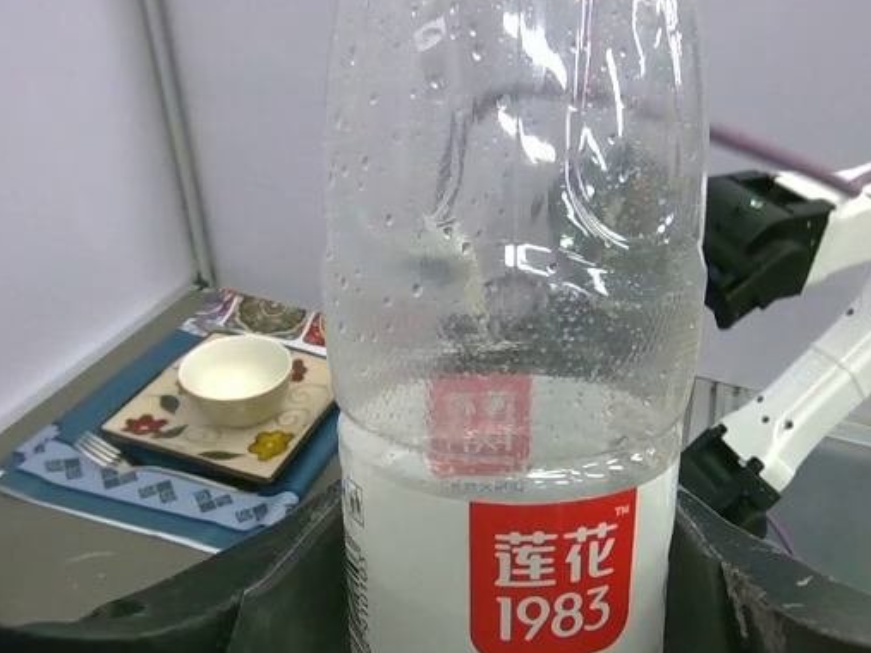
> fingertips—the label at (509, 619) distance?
6.2 centimetres.
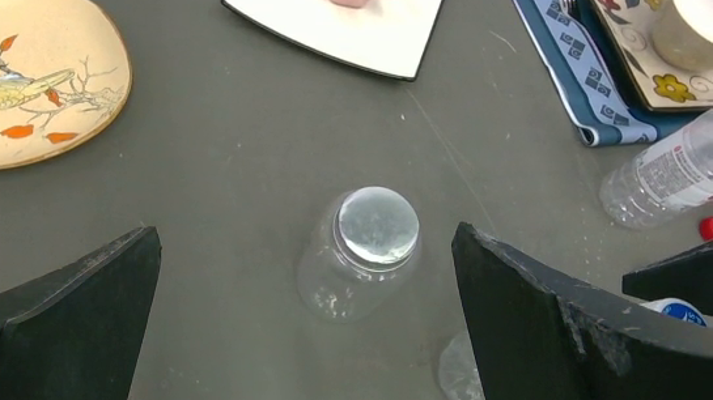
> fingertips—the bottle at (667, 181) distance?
42.2 centimetres.
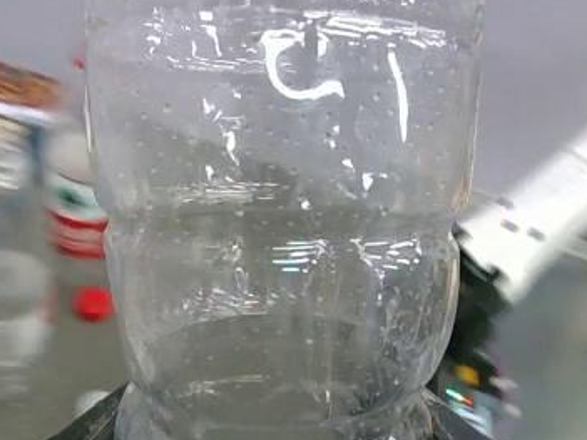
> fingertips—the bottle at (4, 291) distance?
31.4 centimetres.
